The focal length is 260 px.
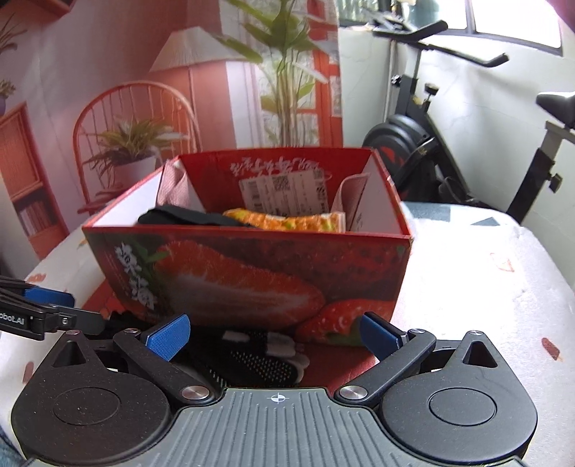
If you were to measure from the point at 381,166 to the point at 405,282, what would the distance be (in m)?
0.144

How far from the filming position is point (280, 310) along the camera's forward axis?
228mm

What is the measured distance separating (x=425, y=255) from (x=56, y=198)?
40.30 inches

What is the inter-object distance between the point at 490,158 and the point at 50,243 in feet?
5.659

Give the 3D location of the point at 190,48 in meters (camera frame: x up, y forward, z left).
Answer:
(0.587, 0.585, 0.244)

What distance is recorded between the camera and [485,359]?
0.062 m

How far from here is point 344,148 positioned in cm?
34.7

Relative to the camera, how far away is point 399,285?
0.186m

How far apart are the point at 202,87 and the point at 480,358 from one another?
0.849m

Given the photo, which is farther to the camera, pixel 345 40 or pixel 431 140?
pixel 345 40

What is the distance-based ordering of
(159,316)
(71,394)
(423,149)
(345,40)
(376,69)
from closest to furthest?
(71,394) < (159,316) < (423,149) < (345,40) < (376,69)

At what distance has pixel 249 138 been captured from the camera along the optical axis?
0.808 metres

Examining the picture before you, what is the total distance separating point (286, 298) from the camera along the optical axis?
0.216 m

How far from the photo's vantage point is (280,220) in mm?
344

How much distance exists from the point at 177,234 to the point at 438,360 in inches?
7.48

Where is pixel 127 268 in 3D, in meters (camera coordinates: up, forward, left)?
(-0.017, 0.245, 0.150)

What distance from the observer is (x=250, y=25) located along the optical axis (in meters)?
0.591

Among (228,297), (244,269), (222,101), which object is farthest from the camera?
(222,101)

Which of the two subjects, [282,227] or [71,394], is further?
[282,227]

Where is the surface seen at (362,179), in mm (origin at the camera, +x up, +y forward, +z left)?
(91, 321, -112)

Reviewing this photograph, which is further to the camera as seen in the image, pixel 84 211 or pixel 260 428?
pixel 84 211

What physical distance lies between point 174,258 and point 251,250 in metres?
0.072

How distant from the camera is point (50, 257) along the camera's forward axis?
1.429 feet
